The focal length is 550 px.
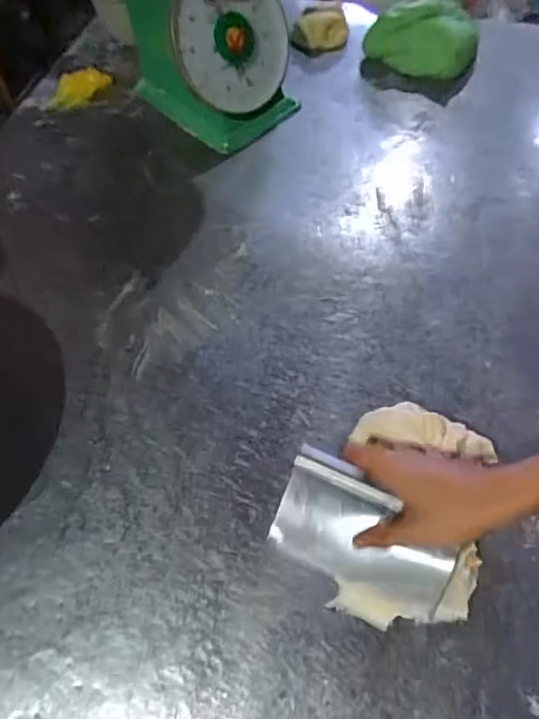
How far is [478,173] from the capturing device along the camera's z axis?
81.8cm

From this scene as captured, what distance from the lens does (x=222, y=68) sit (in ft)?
2.564

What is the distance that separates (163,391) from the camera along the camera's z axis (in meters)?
0.620

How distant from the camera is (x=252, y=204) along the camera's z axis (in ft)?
2.519

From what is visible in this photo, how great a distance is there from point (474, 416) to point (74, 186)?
606 mm

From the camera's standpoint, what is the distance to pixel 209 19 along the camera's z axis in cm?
73.5

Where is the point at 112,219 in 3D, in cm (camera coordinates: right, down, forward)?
(-21.0, -18.7, 73.5)

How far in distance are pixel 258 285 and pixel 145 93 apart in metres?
0.426

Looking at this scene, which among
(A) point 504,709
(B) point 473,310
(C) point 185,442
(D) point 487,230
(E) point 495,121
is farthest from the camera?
(E) point 495,121

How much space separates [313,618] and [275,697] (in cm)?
7.2

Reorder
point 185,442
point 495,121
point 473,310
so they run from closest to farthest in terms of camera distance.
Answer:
point 185,442, point 473,310, point 495,121

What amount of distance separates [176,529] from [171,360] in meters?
0.195

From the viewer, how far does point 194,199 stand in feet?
2.461

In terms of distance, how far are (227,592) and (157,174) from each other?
0.556 m

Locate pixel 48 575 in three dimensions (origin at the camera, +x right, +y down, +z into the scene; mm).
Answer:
(-210, 206, 522)

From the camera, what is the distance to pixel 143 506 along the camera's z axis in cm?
55.7

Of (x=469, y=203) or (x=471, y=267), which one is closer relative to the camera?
(x=471, y=267)

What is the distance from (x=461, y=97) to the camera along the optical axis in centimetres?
87.9

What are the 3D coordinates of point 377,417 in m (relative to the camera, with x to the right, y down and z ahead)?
(0.109, 0.059, 0.552)

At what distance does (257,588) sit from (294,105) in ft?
2.327

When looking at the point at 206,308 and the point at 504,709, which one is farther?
the point at 206,308

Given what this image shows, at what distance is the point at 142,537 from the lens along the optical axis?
1.773 feet

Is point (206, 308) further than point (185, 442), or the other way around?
point (206, 308)
